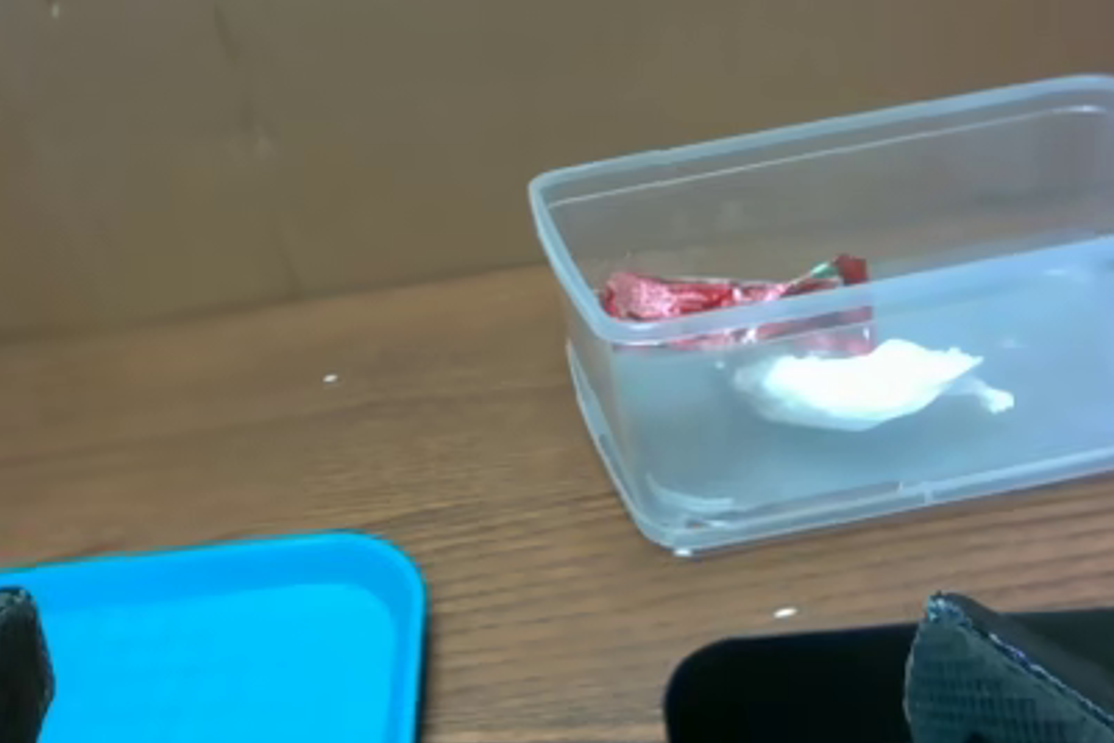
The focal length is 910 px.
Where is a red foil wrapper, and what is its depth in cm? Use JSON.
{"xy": [639, 299], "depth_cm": 39.2}
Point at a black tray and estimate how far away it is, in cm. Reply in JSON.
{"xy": [789, 730], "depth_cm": 26.7}
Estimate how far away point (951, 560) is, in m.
0.331
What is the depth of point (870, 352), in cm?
32.4
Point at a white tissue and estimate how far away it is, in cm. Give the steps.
Position in the image: (831, 393)
Opposite edges: (750, 402), (971, 372)
Size in the image = √((971 - 750)² + (402 - 372)²) = 223 px
Real size ≈ 8.5 cm
Depth = focal length × real size / size in the image = 910 × 8.5 / 223 = 34.7 cm
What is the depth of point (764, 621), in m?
0.320
